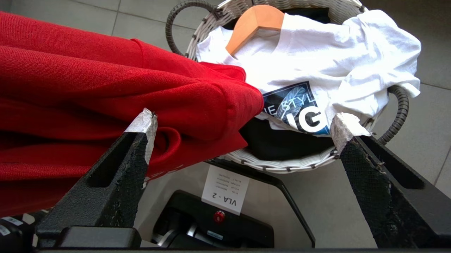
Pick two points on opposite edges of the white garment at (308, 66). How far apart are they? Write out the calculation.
Actual span ≈ 20.6 cm
Edge pixels: (307, 17), (311, 132)
Span in the image = √((311 − 307)² + (132 − 17)²) = 115 px
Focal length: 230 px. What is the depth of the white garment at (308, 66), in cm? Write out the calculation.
Depth = focal length × actual span ÷ span in the image = 230 × 20.6 ÷ 115 = 41.2 cm
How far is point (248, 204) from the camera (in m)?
0.54
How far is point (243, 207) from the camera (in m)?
0.55
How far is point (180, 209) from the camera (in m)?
0.60
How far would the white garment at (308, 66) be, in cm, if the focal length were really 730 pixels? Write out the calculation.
Depth = focal length × actual span ÷ span in the image = 730 × 20.6 ÷ 115 = 130.8 cm
